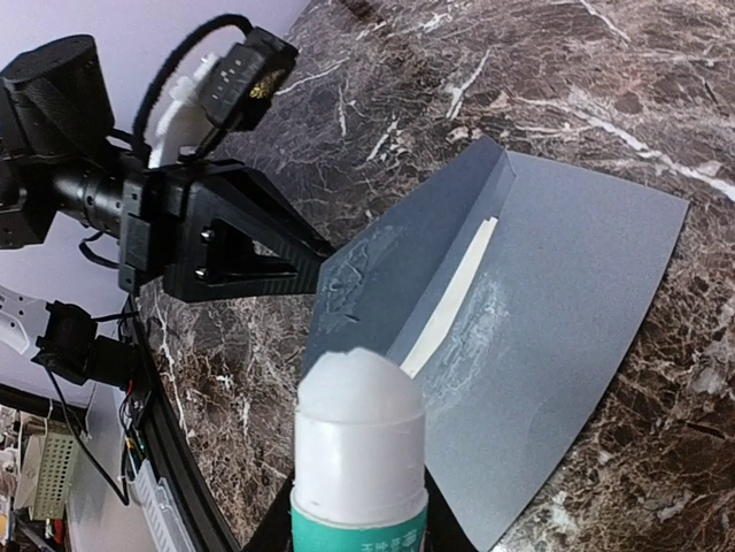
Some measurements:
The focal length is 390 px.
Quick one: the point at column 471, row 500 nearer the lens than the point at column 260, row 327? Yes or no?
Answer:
yes
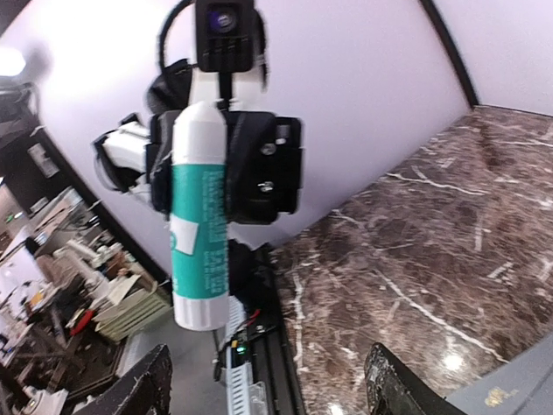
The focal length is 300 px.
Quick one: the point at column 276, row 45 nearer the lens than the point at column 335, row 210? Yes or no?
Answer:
yes
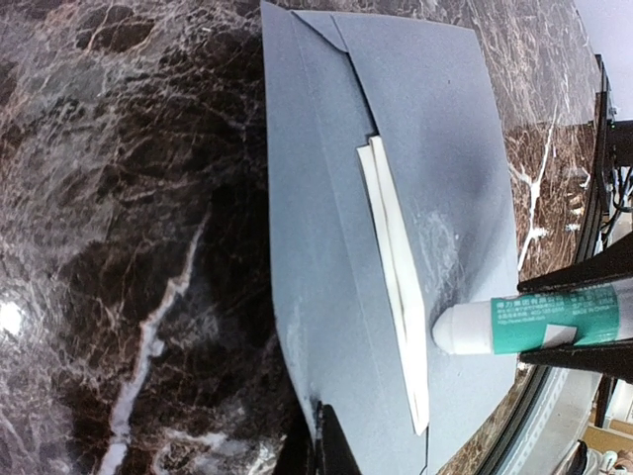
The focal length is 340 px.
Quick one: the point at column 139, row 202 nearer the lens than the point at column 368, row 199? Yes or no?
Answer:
yes
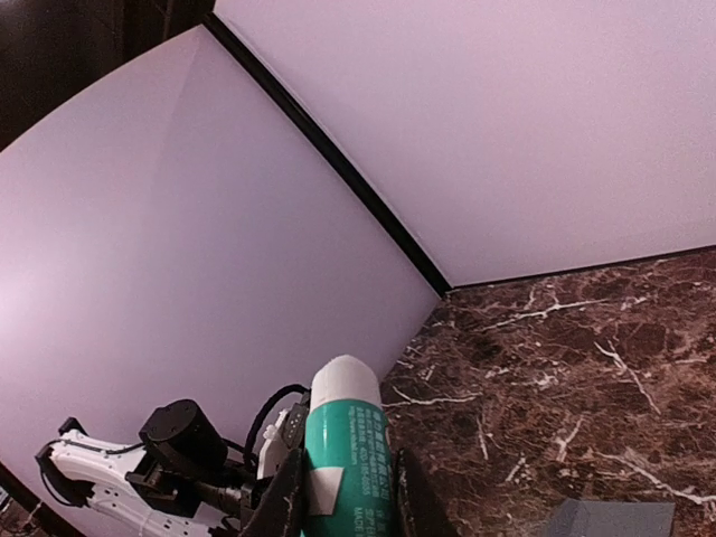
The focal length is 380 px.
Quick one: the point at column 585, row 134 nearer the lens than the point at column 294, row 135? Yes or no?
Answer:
yes
